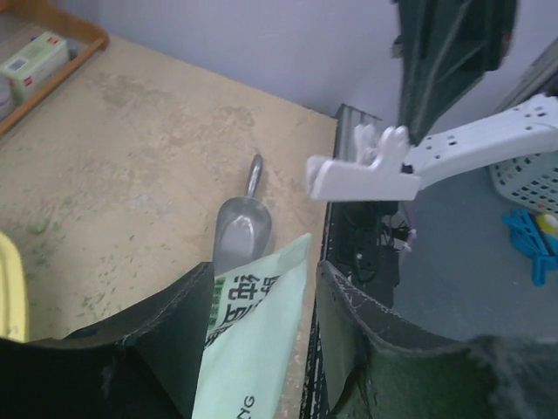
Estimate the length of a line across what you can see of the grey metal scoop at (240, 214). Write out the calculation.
Actual span ≈ 7.5 cm
Edges: (219, 212), (271, 218)
Span in the image = √((271 - 219)² + (218 - 212)²) = 52 px
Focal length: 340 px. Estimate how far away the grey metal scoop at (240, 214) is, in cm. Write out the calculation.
Depth = focal length · actual span / span in the image = 340 · 7.5 / 52 = 49.0 cm
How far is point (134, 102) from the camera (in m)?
0.588
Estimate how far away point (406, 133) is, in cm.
20.3
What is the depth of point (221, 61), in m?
0.711
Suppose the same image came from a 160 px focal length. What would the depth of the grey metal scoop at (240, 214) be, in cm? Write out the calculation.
Depth = focal length · actual span / span in the image = 160 · 7.5 / 52 = 23.1 cm
